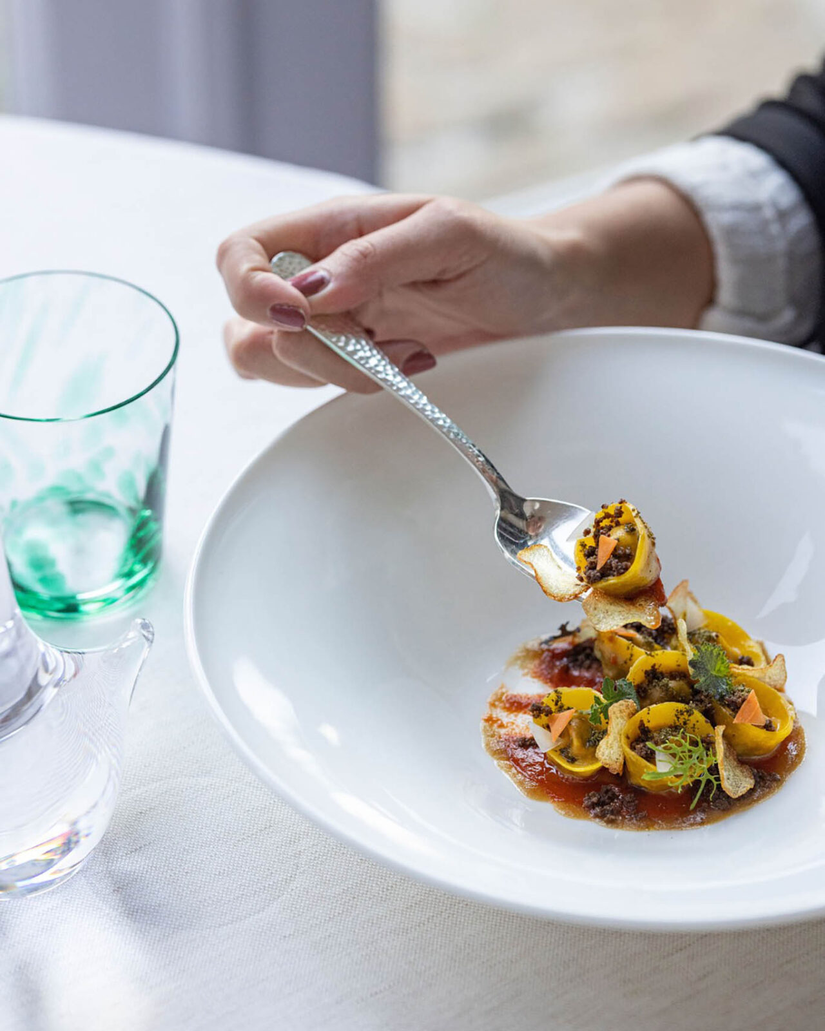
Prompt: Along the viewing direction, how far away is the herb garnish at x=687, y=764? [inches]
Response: Approximately 23.8 in.

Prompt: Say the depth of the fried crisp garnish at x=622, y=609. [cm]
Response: Looks like 64.4 cm.

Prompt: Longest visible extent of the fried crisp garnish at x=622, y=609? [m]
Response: I'd guess 0.027 m.

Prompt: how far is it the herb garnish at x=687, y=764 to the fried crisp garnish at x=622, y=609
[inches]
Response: Best guess: 2.6 in.

